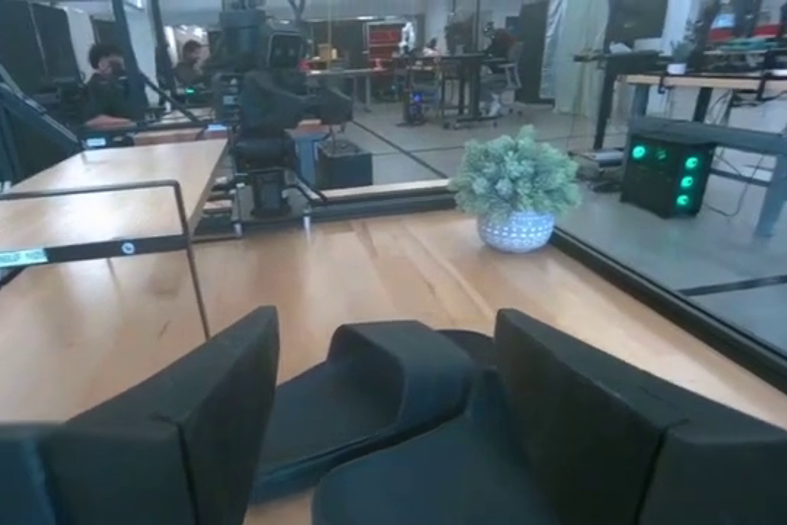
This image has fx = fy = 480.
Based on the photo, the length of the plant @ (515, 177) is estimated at 14.4 centimetres.
